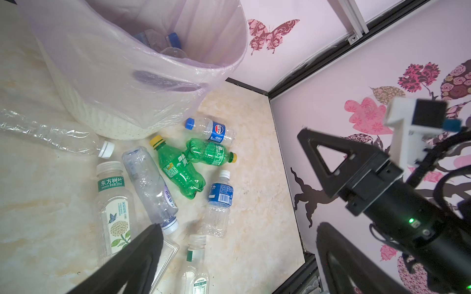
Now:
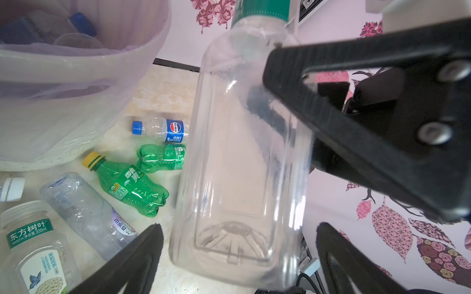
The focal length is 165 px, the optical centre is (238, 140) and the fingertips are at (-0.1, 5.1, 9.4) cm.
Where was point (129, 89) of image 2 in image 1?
[208, 92]
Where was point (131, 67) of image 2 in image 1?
[219, 79]
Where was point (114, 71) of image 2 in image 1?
[211, 80]
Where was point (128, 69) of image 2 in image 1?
[217, 79]
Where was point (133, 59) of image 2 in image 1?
[224, 73]
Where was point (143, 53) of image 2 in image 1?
[229, 70]
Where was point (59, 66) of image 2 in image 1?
[191, 71]
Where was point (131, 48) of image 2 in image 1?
[225, 65]
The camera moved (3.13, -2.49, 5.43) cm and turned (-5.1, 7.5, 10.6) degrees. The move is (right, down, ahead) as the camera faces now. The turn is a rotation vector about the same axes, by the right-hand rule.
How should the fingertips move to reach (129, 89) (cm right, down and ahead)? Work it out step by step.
Match in image 1: (208, 92)
Lens distortion: small
Without the rotation = (208, 92) rotated by (5.1, -7.5, -10.6) degrees = (173, 82)
Disparity in x = 173 - 129 = 44 px
Pixels from centre = 173 - 238 = -65 px
Depth = (focal length * move right - pixels from centre * move ahead) / disparity = (165 * 3.13 - (-65) * 5.43) / 44 = (516.45 - (-352.95)) / 44 = 869.4 / 44 = 19.8 cm
Right of the camera ≈ -13.1 cm
Down from the camera ≈ -5.8 cm
Offset = (right, down, depth) - fingertips = (-13.1, -5.8, 19.8) - (-0.1, 5.1, 9.4) = (-13.0, -10.9, 10.4) cm
Is that point where the fingertips would close? no
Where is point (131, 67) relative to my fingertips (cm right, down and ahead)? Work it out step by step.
Match in image 1: (219, 79)
Lens distortion: small
Without the rotation = (219, 79) rotated by (5.1, -7.5, -10.6) degrees = (182, 67)
Disparity in x = 182 - 131 = 51 px
Pixels from centre = 182 - 238 = -56 px
Depth = (focal length * move right - pixels from centre * move ahead) / disparity = (165 * 3.13 - (-56) * 5.43) / 51 = (516.45 - (-304.08)) / 51 = 820.53 / 51 = 16.1 cm
Right of the camera ≈ -10.4 cm
Down from the camera ≈ -6.7 cm
Offset = (right, down, depth) - fingertips = (-10.4, -6.7, 16.1) - (-0.1, 5.1, 9.4) = (-10.3, -11.8, 6.7) cm
Is that point where the fingertips would close? no
